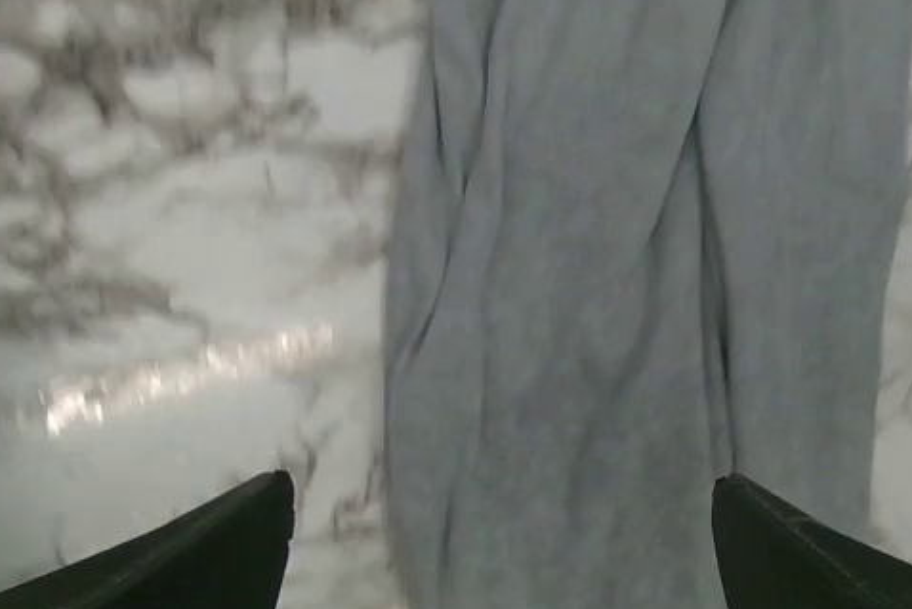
In the pointing direction, the distance still to close between the jaws and the grey fabric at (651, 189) is 186 millimetres.
For the fingers to line up with the grey fabric, the hand should shift 57 millimetres right.
